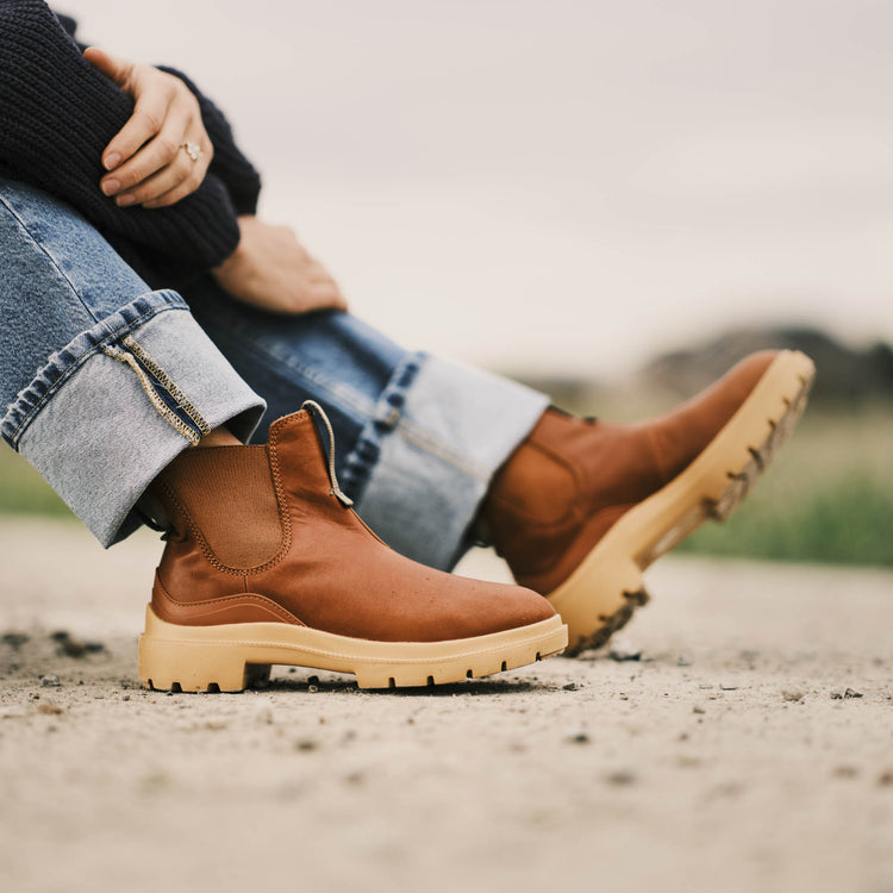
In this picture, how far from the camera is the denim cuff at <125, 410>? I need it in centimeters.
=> 89.3 cm
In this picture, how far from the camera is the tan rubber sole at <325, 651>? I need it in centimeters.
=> 93.5 cm
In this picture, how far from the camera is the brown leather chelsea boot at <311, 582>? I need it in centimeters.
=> 93.6 cm
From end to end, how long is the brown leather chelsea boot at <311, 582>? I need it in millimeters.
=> 268 mm
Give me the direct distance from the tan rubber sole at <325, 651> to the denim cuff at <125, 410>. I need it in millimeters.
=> 204 mm
